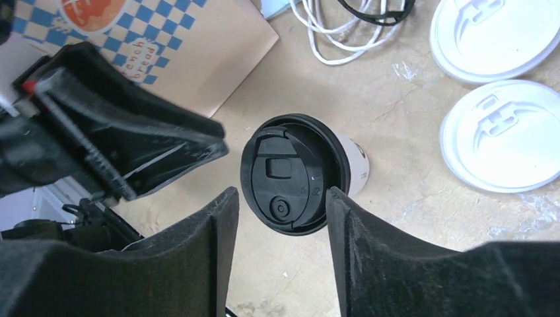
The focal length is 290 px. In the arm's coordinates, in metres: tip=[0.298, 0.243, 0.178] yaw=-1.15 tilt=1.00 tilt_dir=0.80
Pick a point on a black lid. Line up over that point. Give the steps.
Black lid: at (288, 166)
Where the gripper would land: (311, 187)
Error right in the picture ≈ -0.015 m
Error up in the picture ≈ 0.013 m
Picture right, in the arm's axes = (cos(yaw), sin(yaw)) = (cos(-1.15), sin(-1.15)) = (0.408, -0.913)
Picture up, in the arm's axes = (-sin(yaw), cos(yaw)) = (0.913, 0.408)
Move = error right * picture right + error up * picture up = -0.015 * (0.408, -0.913) + 0.013 * (0.913, 0.408) = (0.006, 0.019) m
Target = tip + move = (0.298, 0.243) + (0.006, 0.019) = (0.304, 0.262) m
Length of the move = sqrt(0.006^2 + 0.019^2) = 0.01992 m
Lined up to begin with (within 0.02 m)? 0.01992 < 0.02, so yes
